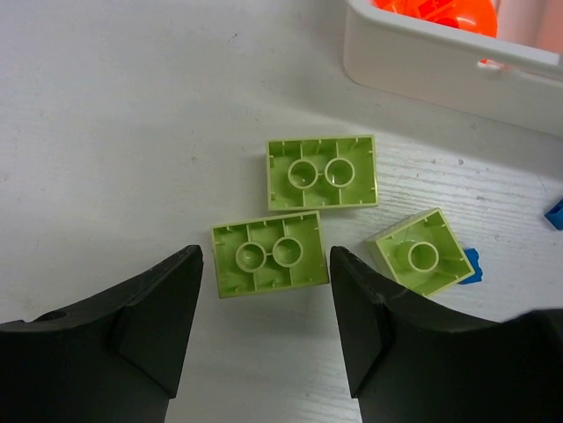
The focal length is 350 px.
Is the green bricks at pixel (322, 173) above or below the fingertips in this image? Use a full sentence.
The green bricks at pixel (322, 173) appears above the fingertips in the image.
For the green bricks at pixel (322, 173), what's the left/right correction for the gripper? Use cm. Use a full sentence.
The left/right displacement of the green bricks at pixel (322, 173) relative to the tool tip is 2.3 cm to the right.
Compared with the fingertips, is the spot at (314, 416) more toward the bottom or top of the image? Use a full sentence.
The spot at (314, 416) is nearer the bottom of the image than the fingertips.
